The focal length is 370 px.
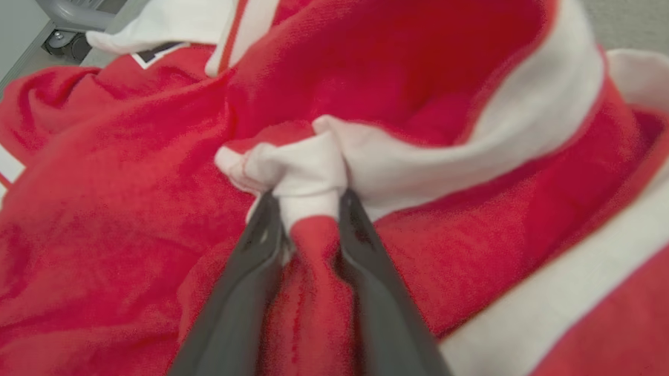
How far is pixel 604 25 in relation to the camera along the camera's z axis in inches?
7.02

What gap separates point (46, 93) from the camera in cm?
14.7

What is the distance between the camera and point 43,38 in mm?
605

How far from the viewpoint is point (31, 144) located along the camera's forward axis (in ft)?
0.435
